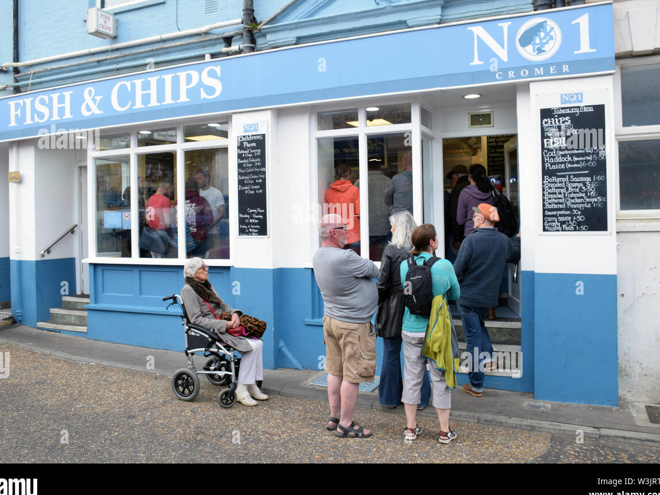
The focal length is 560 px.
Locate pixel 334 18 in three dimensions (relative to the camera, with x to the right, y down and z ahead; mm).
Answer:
(50, -2885, 6983)

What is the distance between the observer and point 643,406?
18.4ft

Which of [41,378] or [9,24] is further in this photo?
[9,24]

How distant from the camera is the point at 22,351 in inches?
322

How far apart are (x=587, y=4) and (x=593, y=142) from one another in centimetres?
134

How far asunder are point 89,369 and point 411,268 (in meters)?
4.74

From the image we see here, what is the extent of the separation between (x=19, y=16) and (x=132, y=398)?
7.72 m

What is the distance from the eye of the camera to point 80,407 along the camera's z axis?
5.83 meters

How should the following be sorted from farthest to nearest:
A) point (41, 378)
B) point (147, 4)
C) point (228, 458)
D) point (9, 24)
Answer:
1. point (9, 24)
2. point (147, 4)
3. point (41, 378)
4. point (228, 458)

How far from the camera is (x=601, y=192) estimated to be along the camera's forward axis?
5.51 metres

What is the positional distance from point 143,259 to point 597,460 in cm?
651

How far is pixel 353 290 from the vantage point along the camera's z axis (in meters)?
4.87

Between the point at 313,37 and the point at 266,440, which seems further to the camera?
the point at 313,37

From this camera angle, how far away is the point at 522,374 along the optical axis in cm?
603

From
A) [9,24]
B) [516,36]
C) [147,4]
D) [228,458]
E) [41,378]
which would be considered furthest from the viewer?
[9,24]

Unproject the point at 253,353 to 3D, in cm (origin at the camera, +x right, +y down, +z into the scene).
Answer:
(-81, 112, 589)

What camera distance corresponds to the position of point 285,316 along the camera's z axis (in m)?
7.27

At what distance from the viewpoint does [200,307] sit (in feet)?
19.7

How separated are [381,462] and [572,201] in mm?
3179

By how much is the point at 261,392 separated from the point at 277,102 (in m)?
3.52

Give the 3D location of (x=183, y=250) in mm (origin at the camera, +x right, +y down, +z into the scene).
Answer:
(-2159, 50, 8177)

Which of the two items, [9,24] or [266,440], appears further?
[9,24]

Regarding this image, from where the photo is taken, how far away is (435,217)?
7241 millimetres
